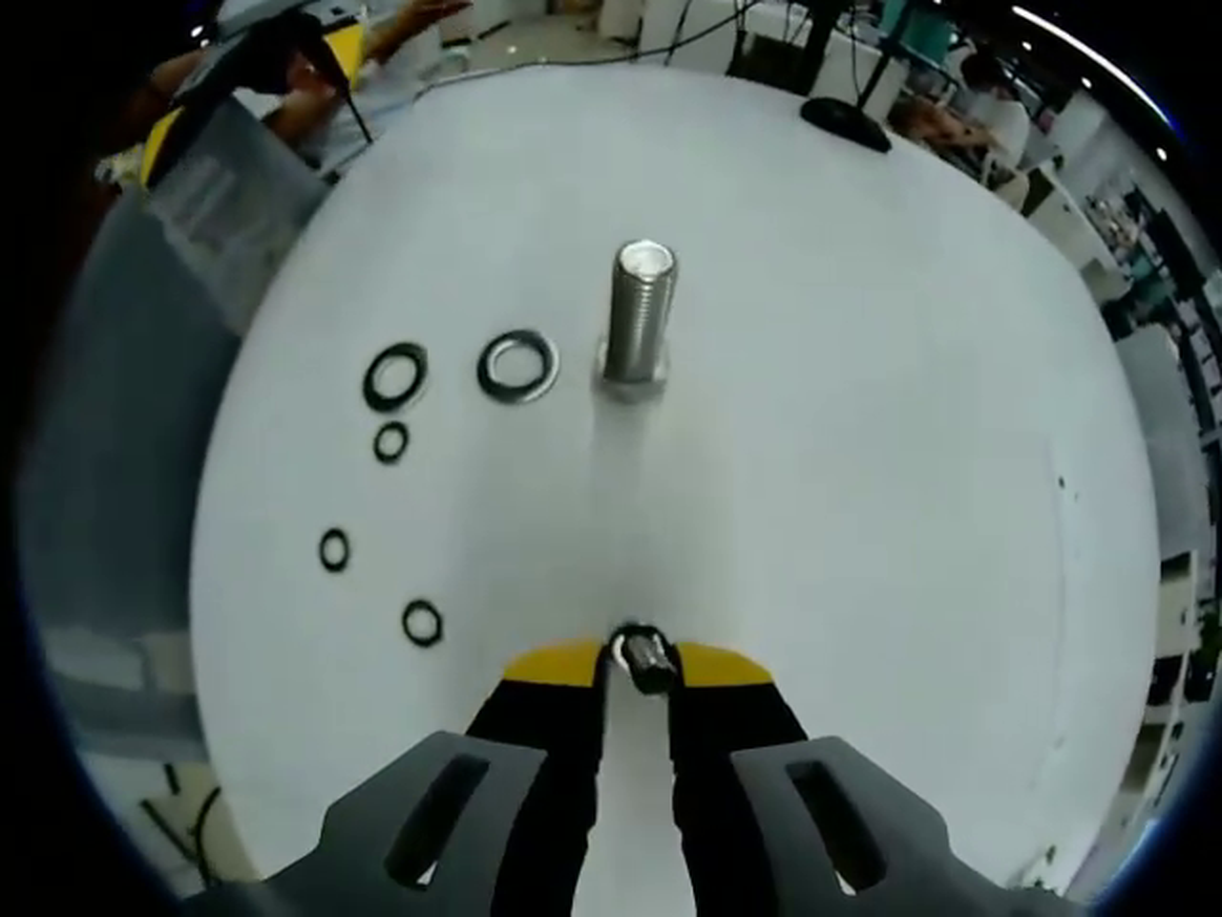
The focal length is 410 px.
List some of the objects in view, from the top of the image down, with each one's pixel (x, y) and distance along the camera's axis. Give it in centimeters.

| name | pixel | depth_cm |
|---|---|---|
| black rubber ring | [535, 341] | 16.5 |
| black rubber ring | [415, 352] | 16.2 |
| silver metal bolt | [632, 360] | 13.9 |

